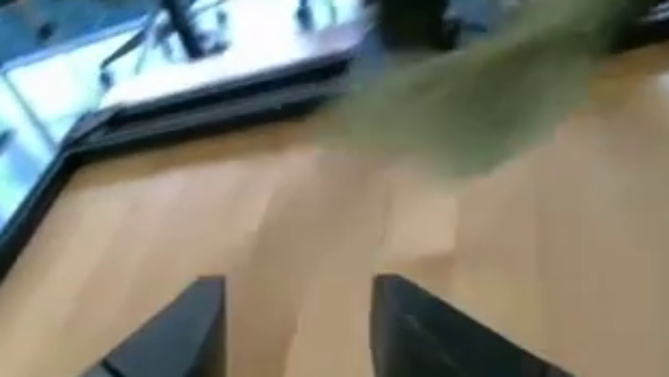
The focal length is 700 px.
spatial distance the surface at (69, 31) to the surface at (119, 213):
314 centimeters.
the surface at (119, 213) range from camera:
61 centimeters.
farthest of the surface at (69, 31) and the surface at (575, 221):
The surface at (69, 31).
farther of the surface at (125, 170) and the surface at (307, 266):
The surface at (125, 170).
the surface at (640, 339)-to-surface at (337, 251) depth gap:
12 centimeters.
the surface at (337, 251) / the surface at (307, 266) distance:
2 centimeters.
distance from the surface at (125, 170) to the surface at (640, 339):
47 centimeters.
